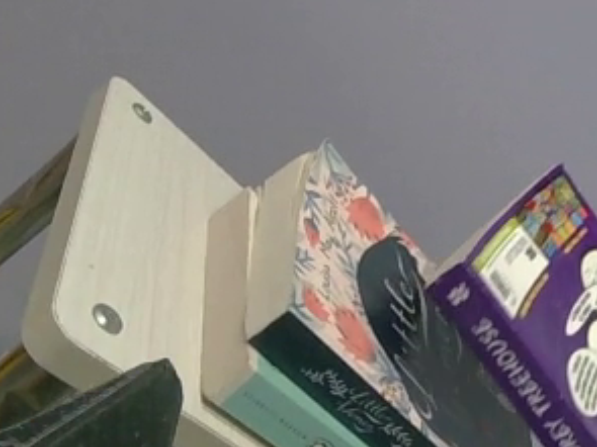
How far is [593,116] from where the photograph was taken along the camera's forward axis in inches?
26.15

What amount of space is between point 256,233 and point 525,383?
0.441 feet

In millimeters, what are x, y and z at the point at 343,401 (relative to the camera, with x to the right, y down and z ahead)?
(18, 70, 308)

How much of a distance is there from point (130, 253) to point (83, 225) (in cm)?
2.2

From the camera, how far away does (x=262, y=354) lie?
29.7 cm

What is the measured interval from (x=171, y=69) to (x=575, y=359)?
39.1cm

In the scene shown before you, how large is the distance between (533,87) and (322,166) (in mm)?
328

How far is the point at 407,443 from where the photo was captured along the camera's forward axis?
1.048 feet

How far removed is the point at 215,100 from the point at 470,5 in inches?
8.10

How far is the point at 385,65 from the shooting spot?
62.3cm

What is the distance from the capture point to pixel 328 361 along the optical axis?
29.9cm

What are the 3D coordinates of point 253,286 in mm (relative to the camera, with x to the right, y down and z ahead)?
(-17, 25, 320)

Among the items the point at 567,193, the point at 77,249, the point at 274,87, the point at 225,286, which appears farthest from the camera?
the point at 274,87

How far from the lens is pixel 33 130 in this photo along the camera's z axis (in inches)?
25.06

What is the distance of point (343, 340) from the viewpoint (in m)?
0.308

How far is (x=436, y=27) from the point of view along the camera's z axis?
60.8 cm

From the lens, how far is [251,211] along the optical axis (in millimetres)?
377

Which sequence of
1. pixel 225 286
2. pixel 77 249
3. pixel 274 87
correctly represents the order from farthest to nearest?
pixel 274 87 > pixel 225 286 > pixel 77 249

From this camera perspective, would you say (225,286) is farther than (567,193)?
No

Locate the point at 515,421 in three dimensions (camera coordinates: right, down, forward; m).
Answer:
(0.118, 0.109, 0.416)

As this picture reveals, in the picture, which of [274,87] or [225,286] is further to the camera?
[274,87]

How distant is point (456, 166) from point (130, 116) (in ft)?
1.167
